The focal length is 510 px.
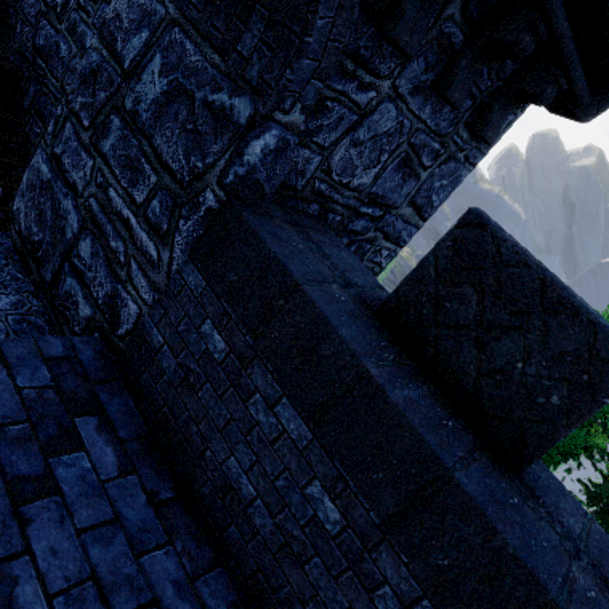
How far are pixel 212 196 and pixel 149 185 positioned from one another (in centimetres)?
69

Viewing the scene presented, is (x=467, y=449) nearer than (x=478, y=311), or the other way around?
(x=467, y=449)

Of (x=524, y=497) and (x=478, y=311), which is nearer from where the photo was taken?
(x=524, y=497)

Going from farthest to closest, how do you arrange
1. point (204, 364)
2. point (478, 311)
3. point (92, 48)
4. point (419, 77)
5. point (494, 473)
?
point (92, 48) > point (419, 77) > point (204, 364) > point (478, 311) > point (494, 473)

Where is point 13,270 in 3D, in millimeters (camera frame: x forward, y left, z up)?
(4948, 2747, 332)

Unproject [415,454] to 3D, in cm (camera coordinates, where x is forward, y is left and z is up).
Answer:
(269, -59, -78)

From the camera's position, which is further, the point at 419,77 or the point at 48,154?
the point at 48,154

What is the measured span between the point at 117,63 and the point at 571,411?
4.26m

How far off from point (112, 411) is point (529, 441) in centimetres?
282

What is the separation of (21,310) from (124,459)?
1.94 meters

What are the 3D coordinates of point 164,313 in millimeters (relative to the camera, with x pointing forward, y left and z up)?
(3881, 1045, -62)

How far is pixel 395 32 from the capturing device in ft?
10.7

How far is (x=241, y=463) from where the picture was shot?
3383mm

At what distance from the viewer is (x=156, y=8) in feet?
13.2

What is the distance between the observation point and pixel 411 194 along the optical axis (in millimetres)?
5349

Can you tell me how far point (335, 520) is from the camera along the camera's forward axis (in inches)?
116

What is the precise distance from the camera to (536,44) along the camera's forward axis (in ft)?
13.1

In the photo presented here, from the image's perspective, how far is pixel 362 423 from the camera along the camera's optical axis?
287 cm

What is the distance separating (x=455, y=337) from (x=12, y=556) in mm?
2746

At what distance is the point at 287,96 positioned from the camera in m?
3.29

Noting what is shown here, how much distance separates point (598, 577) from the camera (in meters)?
2.70

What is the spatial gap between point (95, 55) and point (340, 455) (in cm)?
395

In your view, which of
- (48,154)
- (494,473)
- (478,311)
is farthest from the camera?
(48,154)
